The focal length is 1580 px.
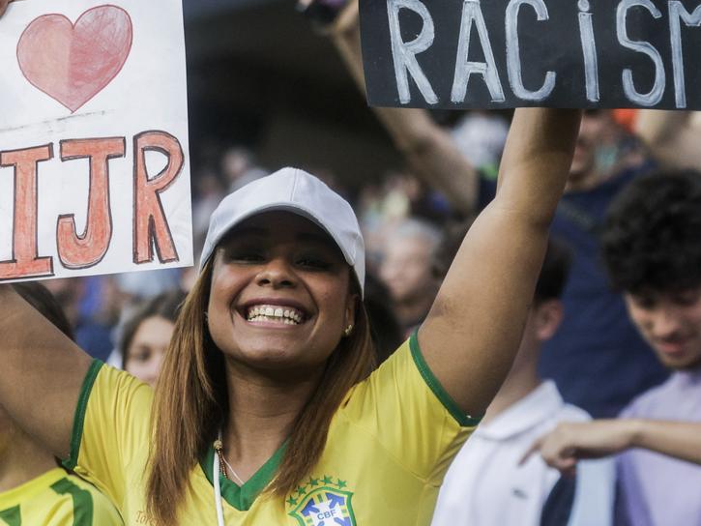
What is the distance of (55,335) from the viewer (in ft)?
10.1

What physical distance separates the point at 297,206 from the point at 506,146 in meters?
0.41

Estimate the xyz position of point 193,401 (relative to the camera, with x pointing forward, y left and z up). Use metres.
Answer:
(3.03, 0.30, -0.27)

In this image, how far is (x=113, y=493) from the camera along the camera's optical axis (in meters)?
3.06

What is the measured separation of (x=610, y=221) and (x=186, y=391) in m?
1.94

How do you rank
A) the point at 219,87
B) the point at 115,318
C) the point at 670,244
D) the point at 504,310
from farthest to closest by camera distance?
1. the point at 219,87
2. the point at 115,318
3. the point at 670,244
4. the point at 504,310

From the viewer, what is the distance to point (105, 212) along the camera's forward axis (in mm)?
3074

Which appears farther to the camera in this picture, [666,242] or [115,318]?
[115,318]

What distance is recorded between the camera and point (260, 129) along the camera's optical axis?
14.2 metres

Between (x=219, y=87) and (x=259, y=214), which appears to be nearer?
(x=259, y=214)

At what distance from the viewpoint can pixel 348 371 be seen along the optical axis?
119 inches

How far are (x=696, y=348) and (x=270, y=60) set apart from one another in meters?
9.78

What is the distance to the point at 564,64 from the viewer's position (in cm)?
285

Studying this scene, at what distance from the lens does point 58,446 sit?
3.03 meters

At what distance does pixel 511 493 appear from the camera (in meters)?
4.19

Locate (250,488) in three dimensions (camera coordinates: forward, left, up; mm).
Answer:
(2876, 181, -410)

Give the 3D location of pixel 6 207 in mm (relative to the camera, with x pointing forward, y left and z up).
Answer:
(3141, 681, 110)

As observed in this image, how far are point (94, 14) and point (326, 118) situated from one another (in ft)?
40.2

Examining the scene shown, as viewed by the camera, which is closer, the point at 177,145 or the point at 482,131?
the point at 177,145

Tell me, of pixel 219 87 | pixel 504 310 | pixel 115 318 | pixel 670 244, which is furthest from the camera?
pixel 219 87

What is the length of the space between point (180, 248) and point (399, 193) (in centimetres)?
758

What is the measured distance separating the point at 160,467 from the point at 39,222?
0.56m

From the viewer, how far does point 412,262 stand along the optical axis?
690 cm
